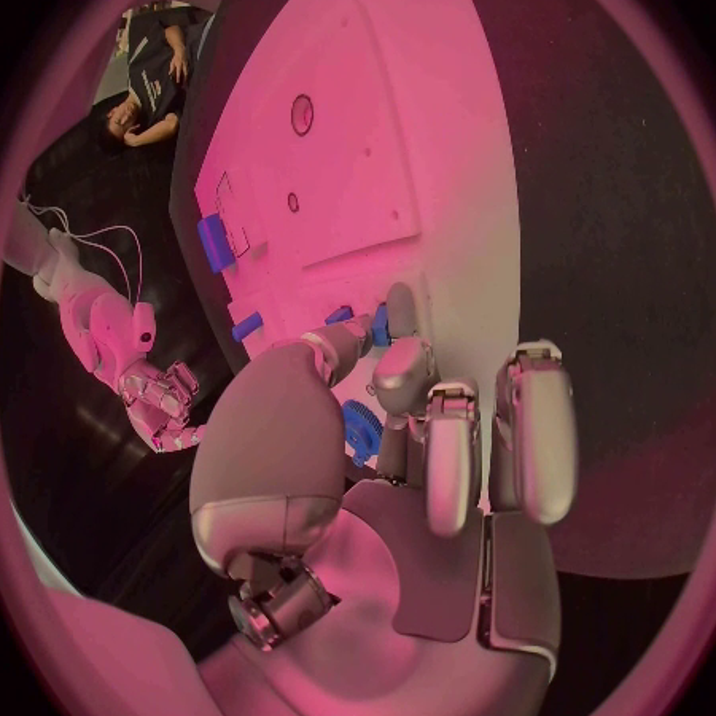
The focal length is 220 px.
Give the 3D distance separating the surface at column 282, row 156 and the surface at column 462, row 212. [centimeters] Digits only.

12.9

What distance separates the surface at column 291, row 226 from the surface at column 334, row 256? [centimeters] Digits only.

4.2

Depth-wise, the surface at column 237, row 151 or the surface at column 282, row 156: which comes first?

surface at column 282, row 156

